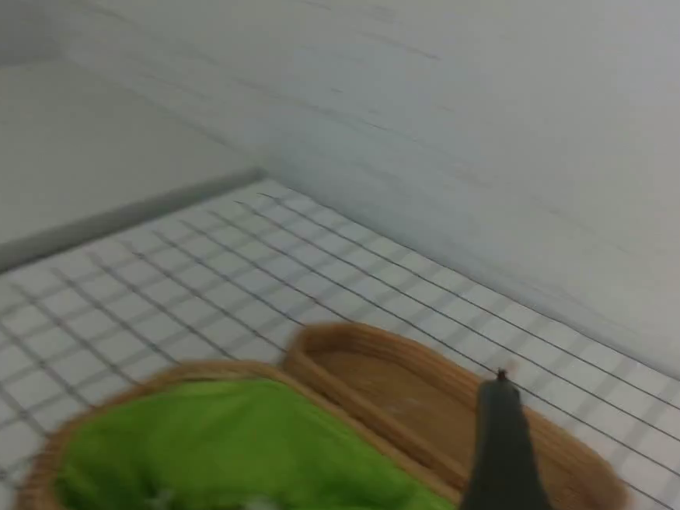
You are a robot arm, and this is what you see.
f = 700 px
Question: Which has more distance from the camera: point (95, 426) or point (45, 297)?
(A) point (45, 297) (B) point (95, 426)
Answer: (A)

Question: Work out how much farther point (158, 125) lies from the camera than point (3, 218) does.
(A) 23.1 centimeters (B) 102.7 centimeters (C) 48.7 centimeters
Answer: (A)

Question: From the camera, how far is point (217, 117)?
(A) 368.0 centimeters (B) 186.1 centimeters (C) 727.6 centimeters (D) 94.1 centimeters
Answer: (D)

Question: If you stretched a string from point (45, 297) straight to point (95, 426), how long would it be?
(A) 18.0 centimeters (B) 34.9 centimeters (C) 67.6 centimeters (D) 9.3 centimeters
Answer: (B)

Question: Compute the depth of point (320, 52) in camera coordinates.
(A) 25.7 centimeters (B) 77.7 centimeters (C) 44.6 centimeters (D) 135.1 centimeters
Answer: (B)

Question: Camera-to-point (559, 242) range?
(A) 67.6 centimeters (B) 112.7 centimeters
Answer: (A)

